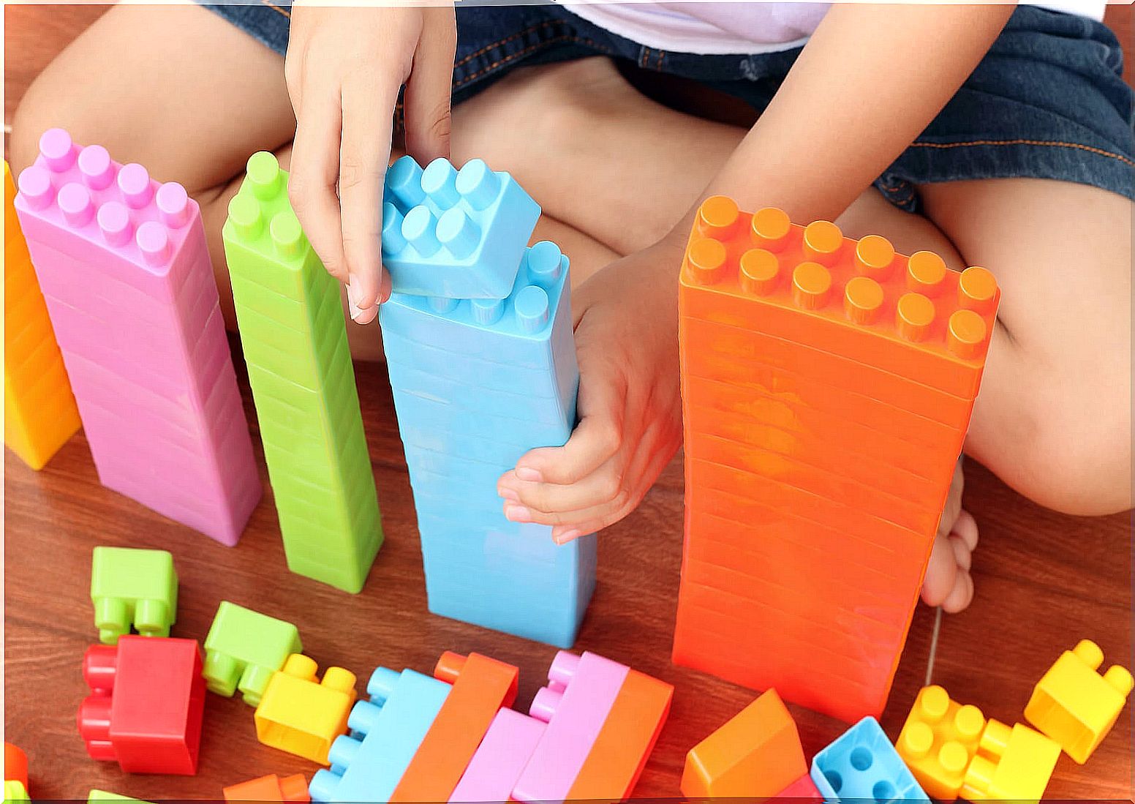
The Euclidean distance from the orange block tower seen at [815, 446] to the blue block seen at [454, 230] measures 18.2 centimetres.
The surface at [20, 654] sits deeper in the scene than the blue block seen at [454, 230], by 22.2 centimetres.
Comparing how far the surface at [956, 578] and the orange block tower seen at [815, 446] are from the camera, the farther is the surface at [956, 578].
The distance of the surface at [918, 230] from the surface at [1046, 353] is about 10.0 centimetres.
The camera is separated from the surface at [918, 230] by 102.0 centimetres.
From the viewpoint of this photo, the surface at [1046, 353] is 97.0 centimetres away.
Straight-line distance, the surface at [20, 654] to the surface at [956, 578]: 48.5 centimetres.
